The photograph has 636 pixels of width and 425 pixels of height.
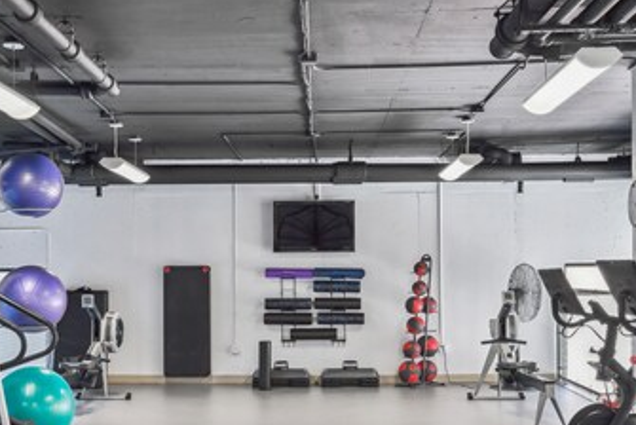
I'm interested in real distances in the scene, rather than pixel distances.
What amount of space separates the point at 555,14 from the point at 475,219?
802cm

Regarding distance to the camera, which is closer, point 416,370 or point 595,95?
point 595,95

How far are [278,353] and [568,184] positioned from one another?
4885 mm

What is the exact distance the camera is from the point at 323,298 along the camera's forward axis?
1255 cm

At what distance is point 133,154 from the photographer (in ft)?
38.2

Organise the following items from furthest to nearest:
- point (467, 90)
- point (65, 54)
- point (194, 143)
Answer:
point (194, 143) > point (467, 90) > point (65, 54)

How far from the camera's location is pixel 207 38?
6.51m

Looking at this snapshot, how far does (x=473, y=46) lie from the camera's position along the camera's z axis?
6923 millimetres

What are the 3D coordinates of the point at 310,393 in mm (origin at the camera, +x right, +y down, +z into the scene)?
(-102, 2361, 11135)

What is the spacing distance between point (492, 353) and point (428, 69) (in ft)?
15.3

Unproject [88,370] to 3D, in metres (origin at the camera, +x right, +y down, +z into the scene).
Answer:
(-2.79, 1.92, 10.19)

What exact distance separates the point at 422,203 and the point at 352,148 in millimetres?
1725

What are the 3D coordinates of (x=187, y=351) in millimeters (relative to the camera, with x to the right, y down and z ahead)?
(-1915, 2038, 12399)

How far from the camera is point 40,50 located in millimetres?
6644

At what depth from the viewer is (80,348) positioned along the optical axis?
1202 cm

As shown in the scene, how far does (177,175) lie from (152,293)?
6.87 ft

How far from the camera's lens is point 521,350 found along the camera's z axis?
12463 mm

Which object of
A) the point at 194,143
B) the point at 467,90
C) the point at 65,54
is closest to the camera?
the point at 65,54

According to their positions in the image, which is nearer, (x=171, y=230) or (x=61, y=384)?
(x=61, y=384)

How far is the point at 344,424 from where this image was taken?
873cm

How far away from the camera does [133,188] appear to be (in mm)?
12726

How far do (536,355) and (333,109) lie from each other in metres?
5.53

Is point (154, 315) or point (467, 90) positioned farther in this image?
point (154, 315)
